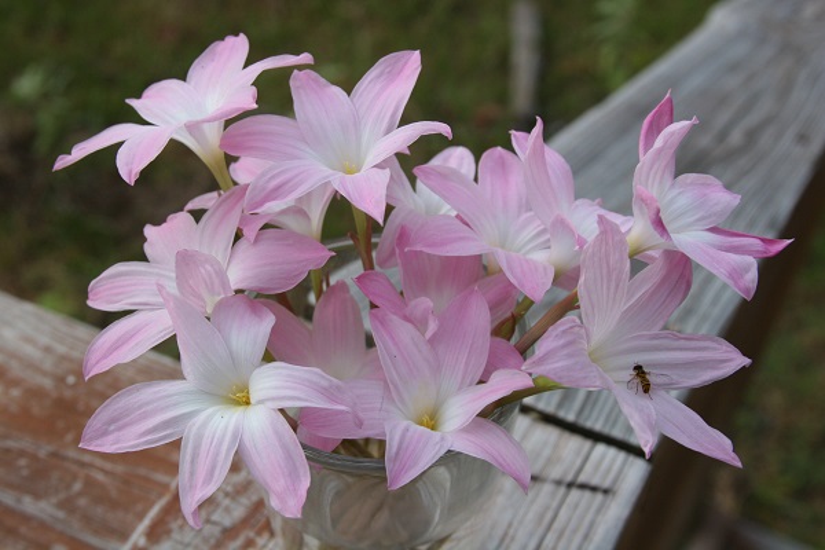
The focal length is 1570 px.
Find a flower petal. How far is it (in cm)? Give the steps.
Pixel: (145, 415)
Opposite edges: (80, 439), (213, 396)
Span in the image = √((213 - 80)² + (439 - 396)²) = 140 px
Physical span ≈ 4.1 cm
Depth = focal length · physical span / span in the image = 1570 · 4.1 / 140 = 46.0 cm
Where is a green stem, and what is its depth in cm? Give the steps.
Pixel: (547, 322)
Opposite edges: (517, 349), (578, 293)
Span in the image = √((578 - 517)² + (349 - 293)²) = 83 px
Physical span ≈ 2.7 cm
Depth = focal length · physical span / span in the image = 1570 · 2.7 / 83 = 51.1 cm
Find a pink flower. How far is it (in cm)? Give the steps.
Pixel: (220, 409)
Opposite edges: (102, 406), (349, 409)
Span in the image = √((349 - 102)² + (409 - 406)²) = 247 px
Physical span ≈ 7.2 cm
Depth = focal length · physical span / span in the image = 1570 · 7.2 / 247 = 45.8 cm
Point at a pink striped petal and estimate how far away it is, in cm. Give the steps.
Pixel: (674, 359)
Opposite edges: (601, 362), (750, 360)
Span in the image = √((750 - 601)² + (362 - 360)²) = 149 px
Physical span ≈ 4.5 cm
Depth = focal length · physical span / span in the image = 1570 · 4.5 / 149 = 47.4 cm
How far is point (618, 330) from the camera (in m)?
0.472
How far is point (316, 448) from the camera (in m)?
0.480
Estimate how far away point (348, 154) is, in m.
0.495
